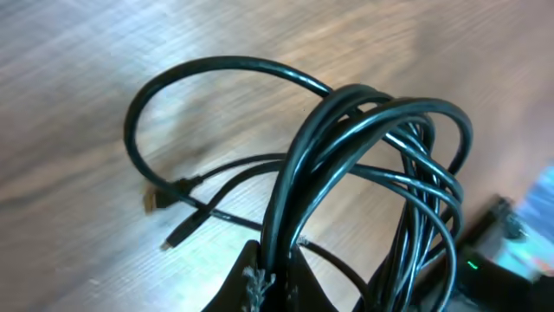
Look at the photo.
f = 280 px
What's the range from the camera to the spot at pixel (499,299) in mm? 330
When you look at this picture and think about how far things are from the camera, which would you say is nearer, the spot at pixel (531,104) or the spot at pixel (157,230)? spot at pixel (157,230)
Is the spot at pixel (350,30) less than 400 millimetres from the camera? Yep
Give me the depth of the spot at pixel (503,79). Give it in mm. 396
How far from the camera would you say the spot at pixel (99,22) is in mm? 166
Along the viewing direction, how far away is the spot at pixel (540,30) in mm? 416
